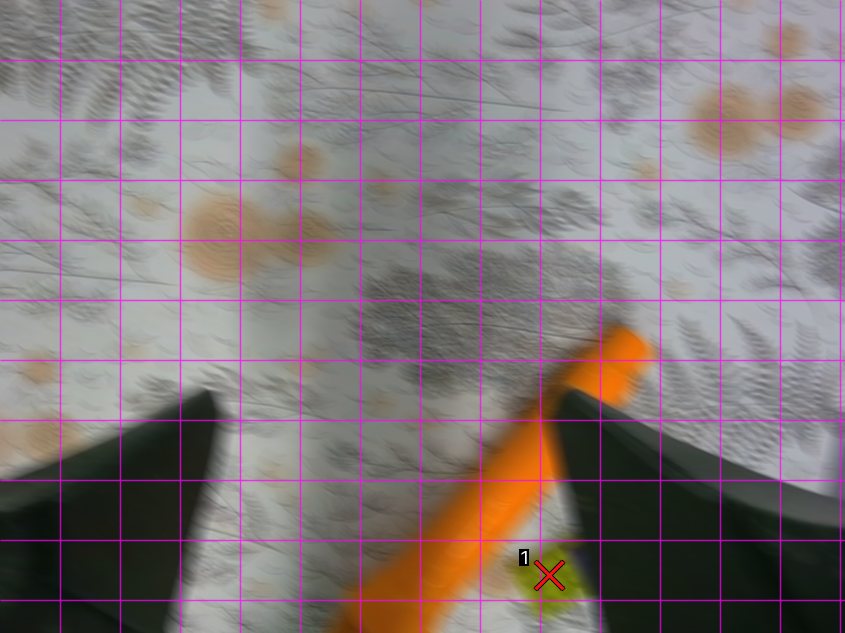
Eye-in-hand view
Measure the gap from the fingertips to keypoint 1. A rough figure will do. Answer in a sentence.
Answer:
Right now, keypoint 1 is 24 centimeters from the gripper tips.
